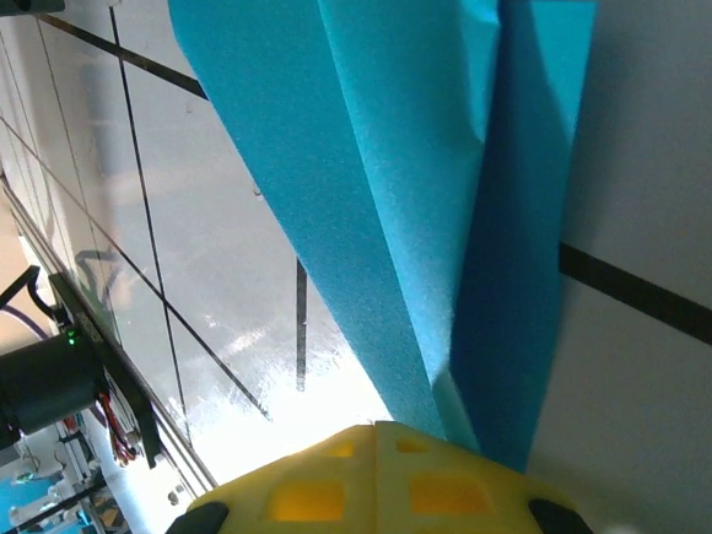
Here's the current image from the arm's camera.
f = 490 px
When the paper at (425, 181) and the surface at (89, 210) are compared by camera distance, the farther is the surface at (89, 210).
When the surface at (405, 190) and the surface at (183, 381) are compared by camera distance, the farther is the surface at (183, 381).
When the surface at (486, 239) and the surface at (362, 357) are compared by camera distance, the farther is the surface at (362, 357).
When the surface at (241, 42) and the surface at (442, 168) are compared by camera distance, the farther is the surface at (241, 42).
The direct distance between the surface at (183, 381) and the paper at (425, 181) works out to 201 millimetres.
